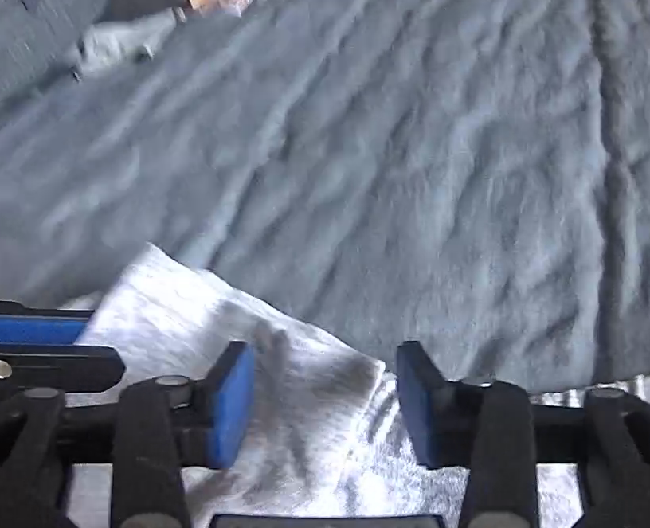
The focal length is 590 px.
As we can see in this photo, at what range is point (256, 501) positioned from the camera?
16.3 cm

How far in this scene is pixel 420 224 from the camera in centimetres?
24.8

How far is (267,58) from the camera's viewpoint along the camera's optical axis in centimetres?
37.6

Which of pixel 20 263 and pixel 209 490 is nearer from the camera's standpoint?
pixel 209 490

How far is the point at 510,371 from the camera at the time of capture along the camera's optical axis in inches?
7.69

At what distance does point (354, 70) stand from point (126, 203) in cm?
15.7

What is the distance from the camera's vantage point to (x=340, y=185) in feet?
0.90

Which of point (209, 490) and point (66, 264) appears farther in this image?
point (66, 264)

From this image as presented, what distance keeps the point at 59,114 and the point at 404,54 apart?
24.6 cm

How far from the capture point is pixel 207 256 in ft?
0.85

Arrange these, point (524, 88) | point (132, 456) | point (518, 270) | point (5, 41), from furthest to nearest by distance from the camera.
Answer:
1. point (5, 41)
2. point (524, 88)
3. point (518, 270)
4. point (132, 456)

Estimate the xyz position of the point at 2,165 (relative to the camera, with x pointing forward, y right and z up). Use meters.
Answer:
(0.354, -0.218, 0.063)

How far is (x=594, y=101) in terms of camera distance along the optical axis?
11.14 inches

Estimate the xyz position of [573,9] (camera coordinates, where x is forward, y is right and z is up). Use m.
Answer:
(0.354, 0.172, 0.172)

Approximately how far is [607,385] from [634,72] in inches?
7.99

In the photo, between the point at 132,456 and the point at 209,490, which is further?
the point at 209,490

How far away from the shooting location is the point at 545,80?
0.994 ft

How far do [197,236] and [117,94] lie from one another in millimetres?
178

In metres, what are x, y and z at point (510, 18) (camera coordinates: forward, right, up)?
(0.358, 0.125, 0.162)

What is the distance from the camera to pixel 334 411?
17.4 centimetres

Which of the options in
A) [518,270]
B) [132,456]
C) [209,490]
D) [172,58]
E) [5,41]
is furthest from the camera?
[172,58]

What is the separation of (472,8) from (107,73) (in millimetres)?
274

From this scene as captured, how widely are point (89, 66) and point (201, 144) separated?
0.18 meters
